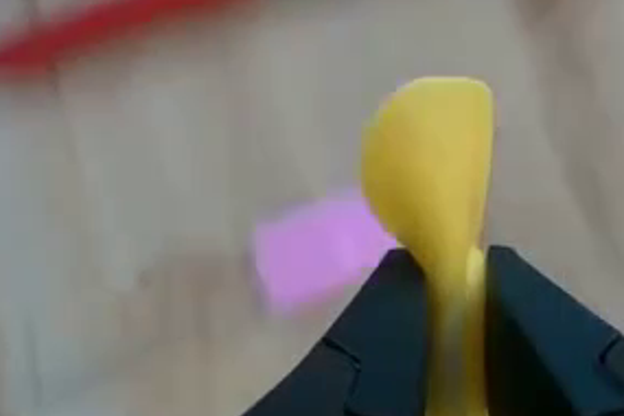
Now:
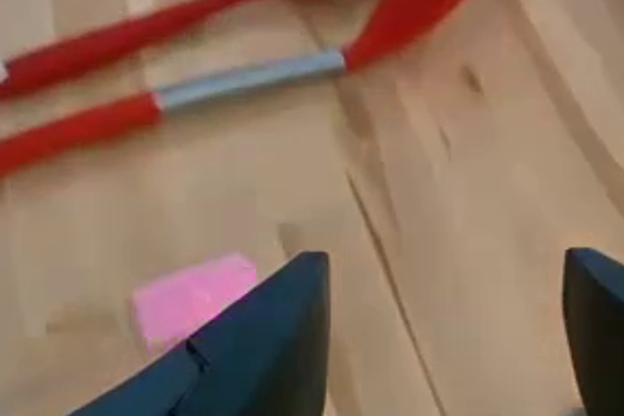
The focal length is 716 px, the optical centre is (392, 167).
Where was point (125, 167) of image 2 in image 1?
[221, 54]
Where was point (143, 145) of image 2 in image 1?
[241, 17]
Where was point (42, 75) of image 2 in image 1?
out of view
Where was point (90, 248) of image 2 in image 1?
[184, 169]
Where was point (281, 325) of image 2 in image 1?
on the gripper
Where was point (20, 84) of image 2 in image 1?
out of view
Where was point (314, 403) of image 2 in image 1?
on the gripper
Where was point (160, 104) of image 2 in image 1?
out of view
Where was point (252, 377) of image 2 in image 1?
on the gripper
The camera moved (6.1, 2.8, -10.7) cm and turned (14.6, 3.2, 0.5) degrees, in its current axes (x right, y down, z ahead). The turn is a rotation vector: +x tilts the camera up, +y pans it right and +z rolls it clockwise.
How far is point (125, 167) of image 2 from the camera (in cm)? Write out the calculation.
In image 1: (221, 54)
Lens distortion: small
Corrected for the turn = (221, 54) rotated by (-14.6, -3.2, -0.5) degrees = (179, 239)
Disparity in y = 239 − 167 = 72 px
Pixels from centre = 239 − 167 = 72 px
Depth = (focal length × move down − pixels from centre × move ahead) ÷ disparity = (716 × 2.8 − 72 × (-10.7)) ÷ 72 = (2004.8 − (-770.4)) ÷ 72 = 2775.2 ÷ 72 = 38.5 cm
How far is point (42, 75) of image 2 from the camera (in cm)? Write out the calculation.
In image 1: out of view, so can't triangulate
Depth ≈ 40.0 cm
